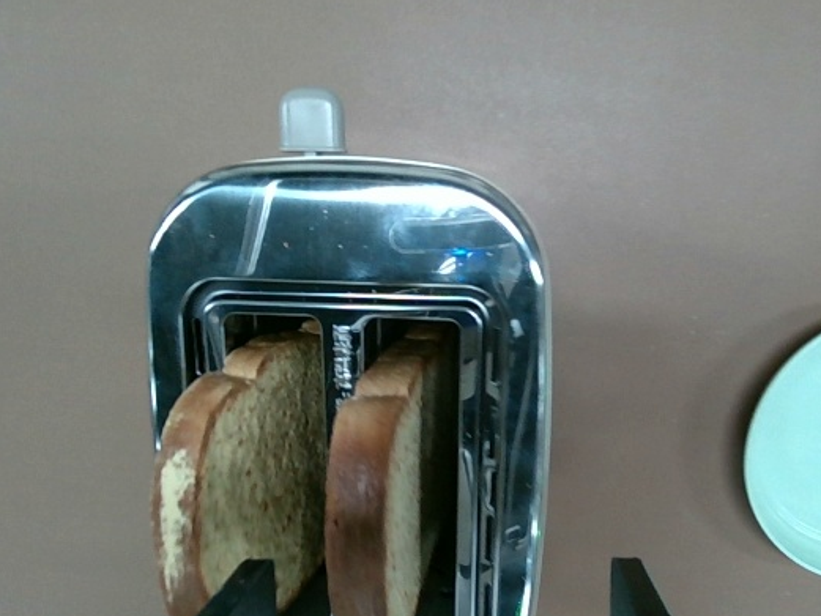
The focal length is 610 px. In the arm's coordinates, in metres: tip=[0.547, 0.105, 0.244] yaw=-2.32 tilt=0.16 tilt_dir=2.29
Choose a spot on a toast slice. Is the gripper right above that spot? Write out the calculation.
Toast slice: pixel (391, 467)
Where the gripper would land: (458, 456)
Gap right in the image ≈ -0.019 m
Gap up in the image ≈ 0.013 m
Image right, in the arm's axes = (cos(yaw), sin(yaw)) = (cos(-2.32), sin(-2.32)) = (-0.681, -0.732)
Image up, in the arm's axes = (-sin(yaw), cos(yaw)) = (0.732, -0.681)
Move = gap right × image right + gap up × image up = -0.019 × (-0.681, -0.732) + 0.013 × (0.732, -0.681) = (0.022, 0.005) m
Target = tip + move = (0.547, 0.105) + (0.022, 0.005) = (0.569, 0.110) m
Length of the move = √(0.022² + 0.005²) = 0.023 m
Lined up (within 0.02 m)? 0.023 ≥ 0.02, so no
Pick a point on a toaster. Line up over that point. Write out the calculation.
Toaster: pixel (360, 246)
Where the gripper would land: (458, 456)
Gap right in the image ≈ -0.032 m
Gap up in the image ≈ 0.082 m
Image right, in the arm's axes = (cos(yaw), sin(yaw)) = (cos(-2.32), sin(-2.32)) = (-0.681, -0.732)
Image up, in the arm's axes = (-sin(yaw), cos(yaw)) = (0.732, -0.681)
Move = gap right × image right + gap up × image up = -0.032 × (-0.681, -0.732) + 0.082 × (0.732, -0.681) = (0.082, -0.032) m
Target = tip + move = (0.547, 0.105) + (0.082, -0.032) = (0.629, 0.073) m
Length of the move = √(0.082² + (-0.032)²) = 0.088 m
Lined up before moving (within 0.02 m)? 0.088 ≥ 0.02, so no
